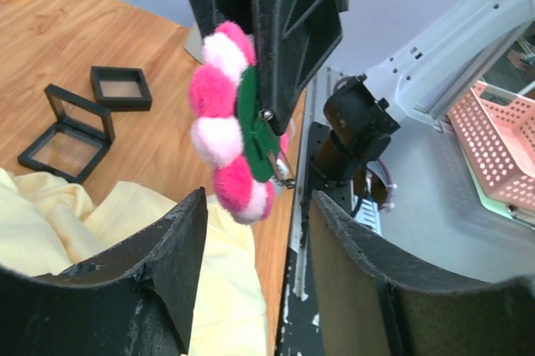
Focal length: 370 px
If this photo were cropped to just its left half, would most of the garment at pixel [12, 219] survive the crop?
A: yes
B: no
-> A: yes
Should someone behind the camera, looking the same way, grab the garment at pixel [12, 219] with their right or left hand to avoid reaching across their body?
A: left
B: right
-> A: left
